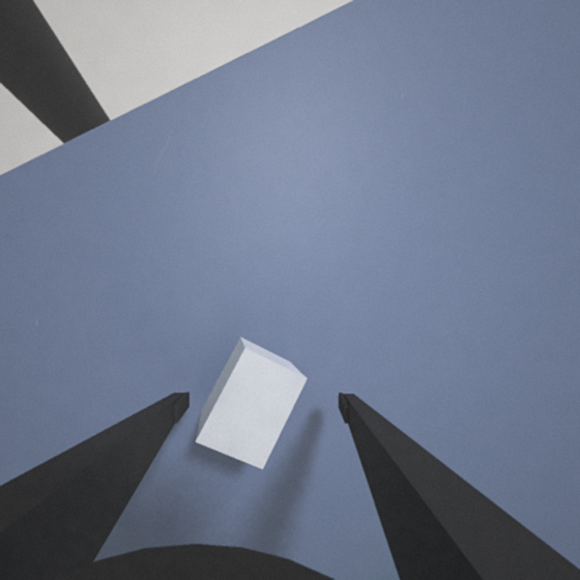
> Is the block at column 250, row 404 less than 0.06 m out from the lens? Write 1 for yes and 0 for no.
0
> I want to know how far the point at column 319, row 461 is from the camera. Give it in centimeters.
roughly 16.4 cm
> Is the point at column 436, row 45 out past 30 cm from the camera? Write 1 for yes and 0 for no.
0
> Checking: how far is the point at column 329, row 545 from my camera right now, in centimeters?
roughly 16.4 cm
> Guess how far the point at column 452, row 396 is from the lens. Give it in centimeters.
roughly 18.7 cm
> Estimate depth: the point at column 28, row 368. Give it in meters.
roughly 0.133 m
